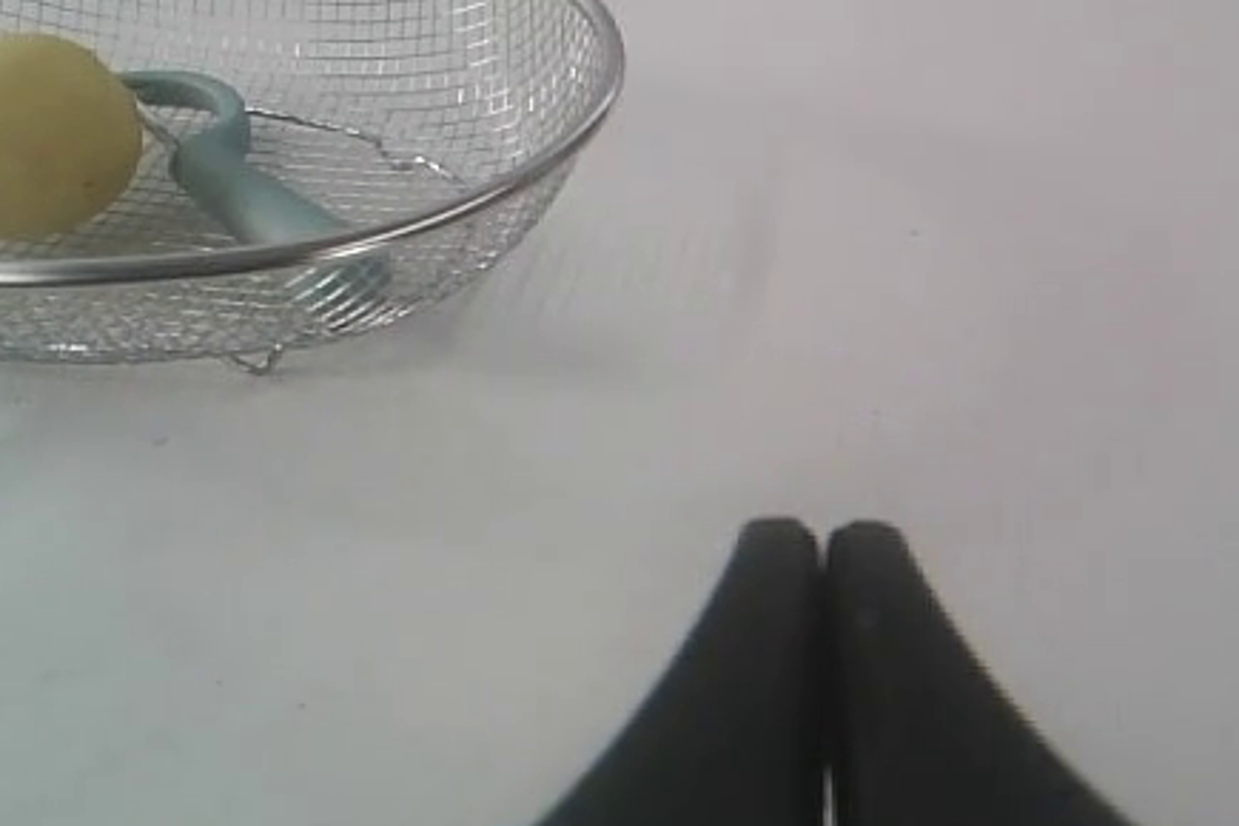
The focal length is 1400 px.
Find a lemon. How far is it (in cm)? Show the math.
Pixel: (21, 138)
Edge pixels: (19, 35), (19, 237)
Apparent span = 237 − 35 = 202 px
Physical span ≈ 5.7 cm
Depth = focal length × physical span ÷ apparent span = 1400 × 5.7 ÷ 202 = 39.5 cm
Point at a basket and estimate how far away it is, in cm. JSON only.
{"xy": [425, 72], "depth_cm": 46.5}
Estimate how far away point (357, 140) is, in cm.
45.6
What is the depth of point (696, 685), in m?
0.090
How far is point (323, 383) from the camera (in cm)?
36.6
